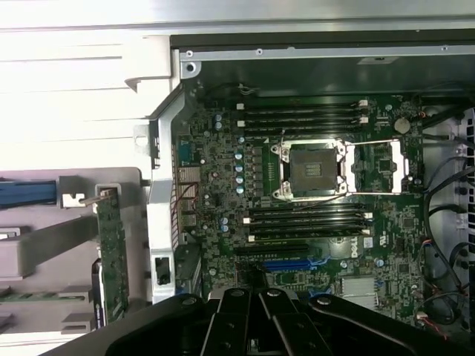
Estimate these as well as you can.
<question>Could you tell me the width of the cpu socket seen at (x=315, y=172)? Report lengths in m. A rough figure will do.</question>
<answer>0.07 m.</answer>
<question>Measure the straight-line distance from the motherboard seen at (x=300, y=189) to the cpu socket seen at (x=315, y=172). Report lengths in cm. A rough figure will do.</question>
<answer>3 cm.</answer>
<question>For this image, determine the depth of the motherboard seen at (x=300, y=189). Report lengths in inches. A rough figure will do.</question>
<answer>14 in.</answer>
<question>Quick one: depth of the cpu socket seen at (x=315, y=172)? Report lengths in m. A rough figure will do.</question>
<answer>0.36 m.</answer>
